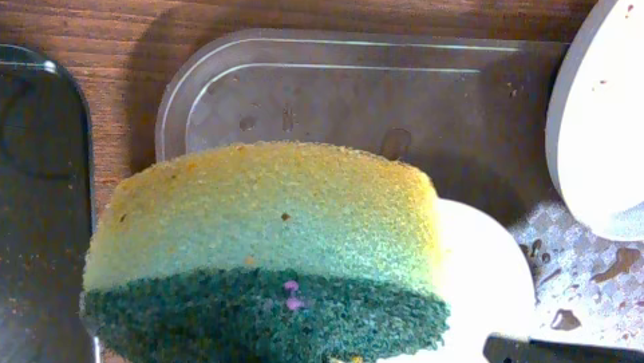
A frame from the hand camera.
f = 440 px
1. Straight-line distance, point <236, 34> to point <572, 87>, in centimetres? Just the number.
16.7
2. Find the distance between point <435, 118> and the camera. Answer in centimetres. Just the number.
24.0
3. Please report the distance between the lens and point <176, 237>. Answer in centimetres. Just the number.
6.3
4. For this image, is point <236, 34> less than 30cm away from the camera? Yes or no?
Yes.
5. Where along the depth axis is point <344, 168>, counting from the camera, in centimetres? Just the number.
6.9
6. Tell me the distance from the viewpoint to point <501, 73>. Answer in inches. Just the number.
9.7
